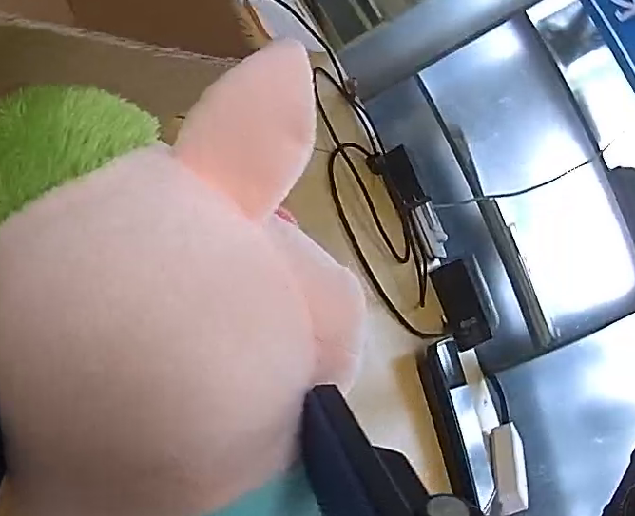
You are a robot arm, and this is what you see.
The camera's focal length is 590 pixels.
Of the spot at (213, 159) and the spot at (449, 8), the one in front from the camera's view is the spot at (213, 159).
Checking the spot at (496, 60) against the spot at (435, 509), the farther from the camera turns out to be the spot at (496, 60).
When the spot at (212, 147) and the spot at (51, 465) are compared by camera distance, the farther is the spot at (212, 147).
The depth of the spot at (277, 65) is 124mm.
